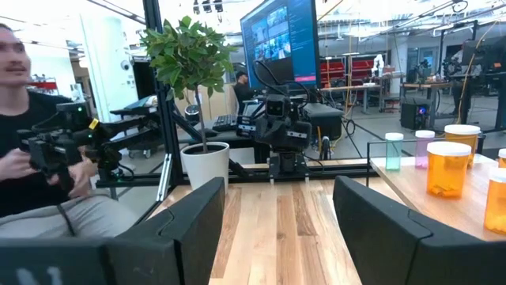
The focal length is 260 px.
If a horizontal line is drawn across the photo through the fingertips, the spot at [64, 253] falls below it.
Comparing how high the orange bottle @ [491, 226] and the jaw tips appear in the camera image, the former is lower.
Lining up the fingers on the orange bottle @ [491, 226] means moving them 23 cm right and 11 cm down.
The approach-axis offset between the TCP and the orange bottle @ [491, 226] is 12 cm.
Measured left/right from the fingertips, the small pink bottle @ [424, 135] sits 27 cm right.
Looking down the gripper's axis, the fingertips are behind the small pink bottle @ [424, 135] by 30 cm.
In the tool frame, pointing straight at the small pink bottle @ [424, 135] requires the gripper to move down.
